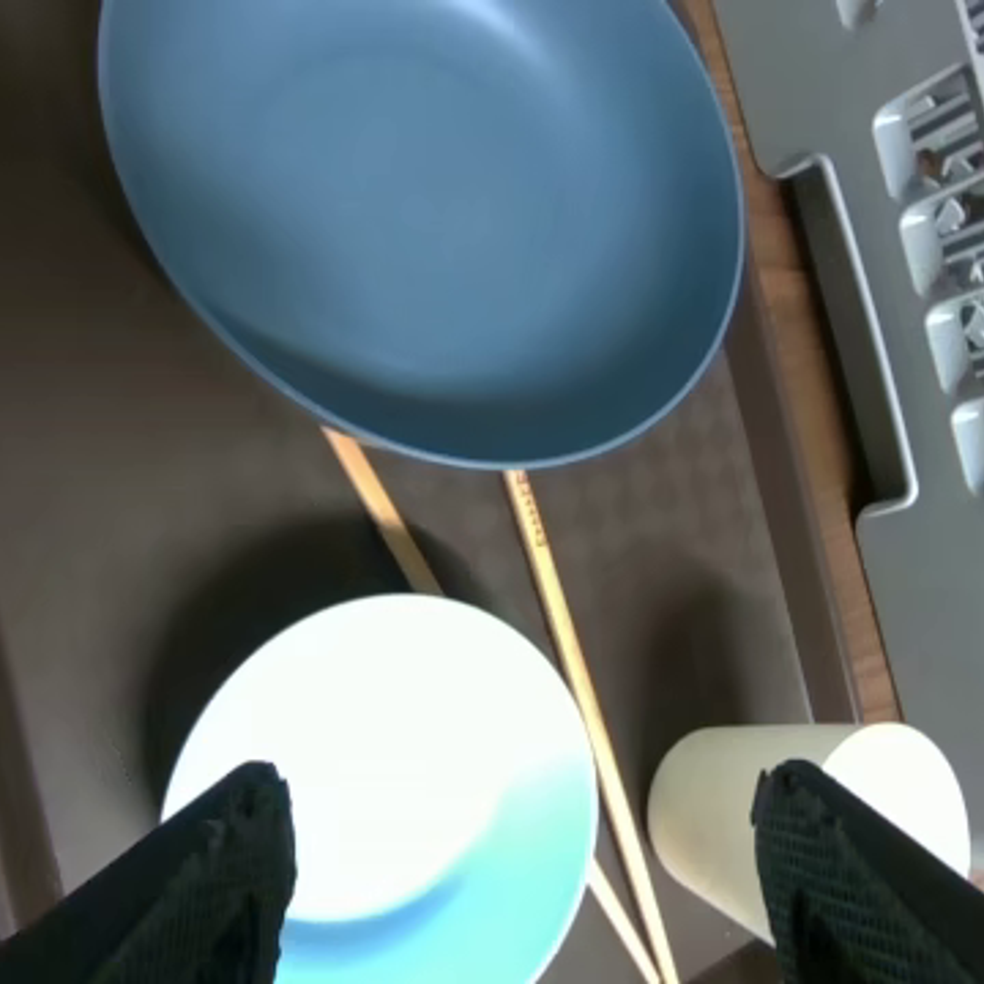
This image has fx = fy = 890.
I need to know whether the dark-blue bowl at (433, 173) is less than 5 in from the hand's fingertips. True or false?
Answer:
False
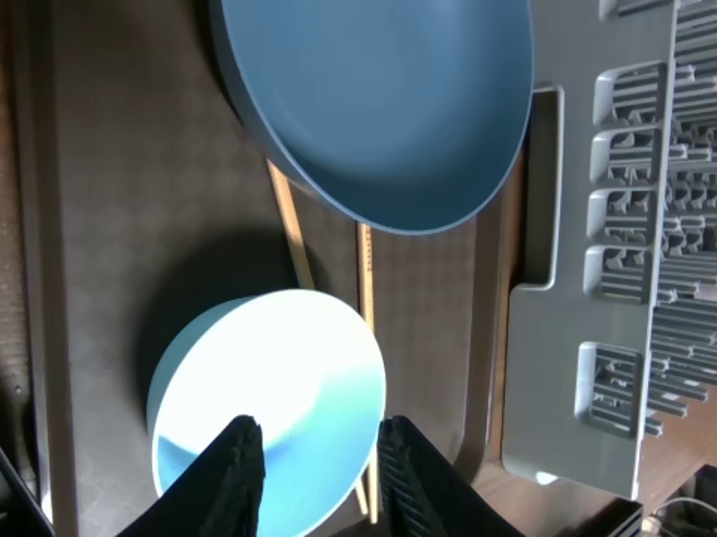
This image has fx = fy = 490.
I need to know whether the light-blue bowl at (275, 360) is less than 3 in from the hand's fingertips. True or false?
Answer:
False
